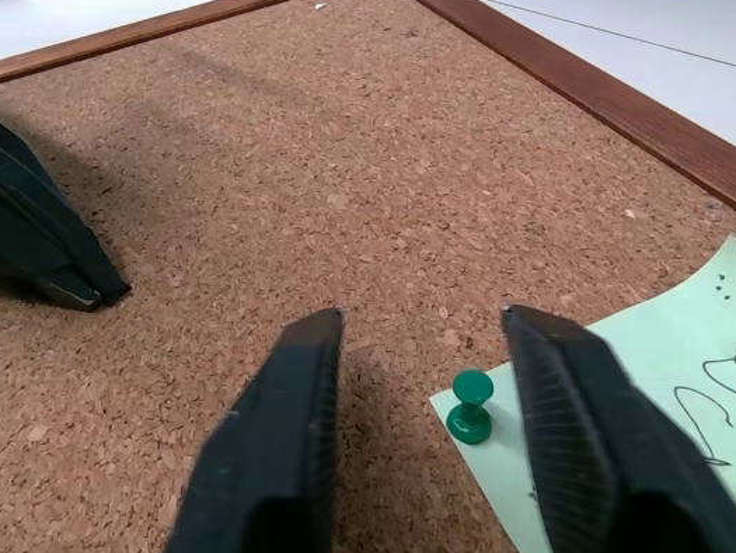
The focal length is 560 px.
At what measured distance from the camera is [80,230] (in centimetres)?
12.9

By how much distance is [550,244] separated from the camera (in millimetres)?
133

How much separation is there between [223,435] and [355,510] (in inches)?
1.55

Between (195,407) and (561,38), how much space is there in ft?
0.671

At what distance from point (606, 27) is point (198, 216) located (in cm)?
18.7

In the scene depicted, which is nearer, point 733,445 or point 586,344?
point 586,344

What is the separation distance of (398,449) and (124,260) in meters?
0.088

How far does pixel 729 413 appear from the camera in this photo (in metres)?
0.101

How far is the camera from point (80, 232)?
129 millimetres

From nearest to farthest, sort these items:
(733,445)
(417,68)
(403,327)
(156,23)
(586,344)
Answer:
1. (586,344)
2. (733,445)
3. (403,327)
4. (417,68)
5. (156,23)

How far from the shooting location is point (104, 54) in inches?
9.09

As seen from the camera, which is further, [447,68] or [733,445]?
[447,68]

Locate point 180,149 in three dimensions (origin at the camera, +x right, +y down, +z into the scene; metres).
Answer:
(-0.060, -0.040, 0.176)

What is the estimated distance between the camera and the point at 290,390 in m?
0.071

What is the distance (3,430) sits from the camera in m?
0.111

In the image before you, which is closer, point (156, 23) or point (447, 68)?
point (447, 68)

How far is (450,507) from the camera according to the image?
0.094 m

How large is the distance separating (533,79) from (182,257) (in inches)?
5.06

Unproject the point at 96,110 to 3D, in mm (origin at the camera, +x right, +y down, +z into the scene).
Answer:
(-99, -60, 200)

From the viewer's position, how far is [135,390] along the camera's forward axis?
4.53 inches

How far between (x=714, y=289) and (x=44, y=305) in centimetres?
15.6

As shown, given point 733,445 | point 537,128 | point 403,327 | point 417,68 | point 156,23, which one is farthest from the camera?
point 156,23

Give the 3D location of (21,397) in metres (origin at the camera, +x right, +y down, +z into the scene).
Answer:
(-0.073, 0.026, 0.116)
